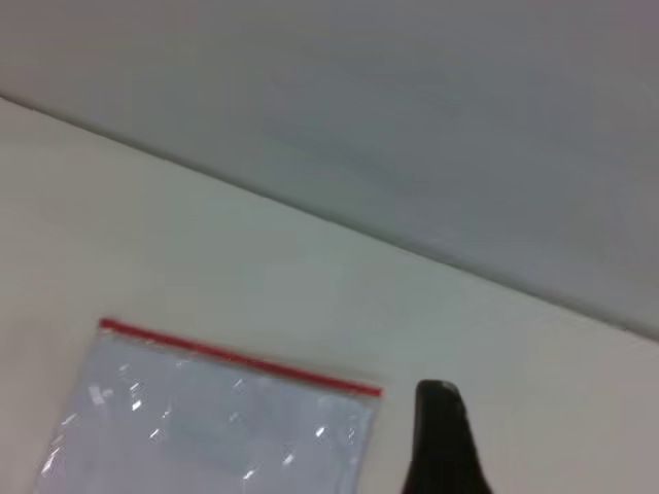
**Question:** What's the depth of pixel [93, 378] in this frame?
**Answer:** Depth: 687 mm.

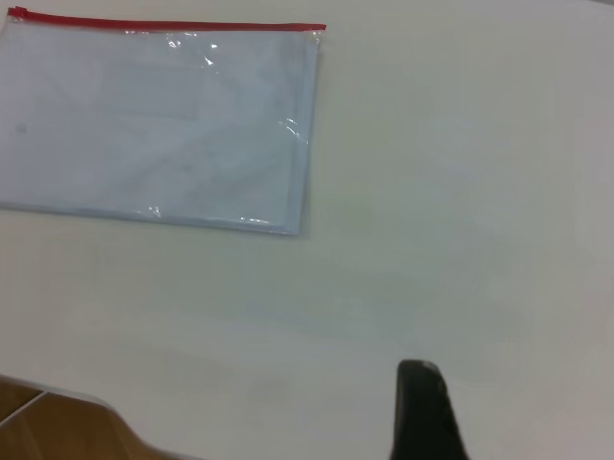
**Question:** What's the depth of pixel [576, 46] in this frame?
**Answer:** Depth: 654 mm.

